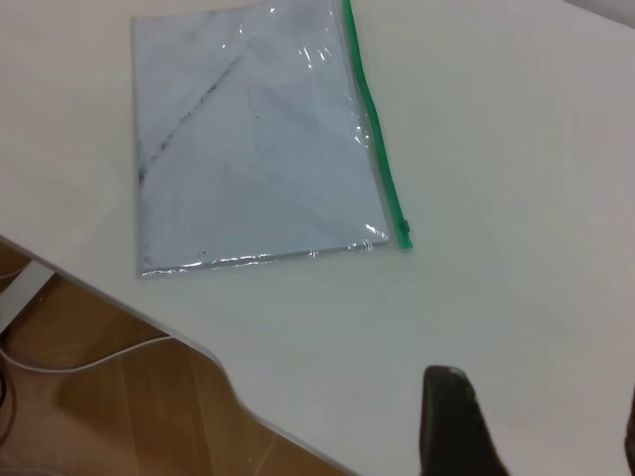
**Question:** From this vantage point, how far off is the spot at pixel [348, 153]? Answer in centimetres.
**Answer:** approximately 58.6 centimetres

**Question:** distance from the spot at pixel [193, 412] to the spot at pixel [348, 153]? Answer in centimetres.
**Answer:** approximately 92.6 centimetres

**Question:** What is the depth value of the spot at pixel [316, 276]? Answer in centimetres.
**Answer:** approximately 51.8 centimetres

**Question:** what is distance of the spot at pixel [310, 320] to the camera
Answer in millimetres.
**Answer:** approximately 497 millimetres

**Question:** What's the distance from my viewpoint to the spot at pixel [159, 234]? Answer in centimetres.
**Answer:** approximately 53.1 centimetres

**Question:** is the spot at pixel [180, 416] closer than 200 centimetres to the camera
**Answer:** yes

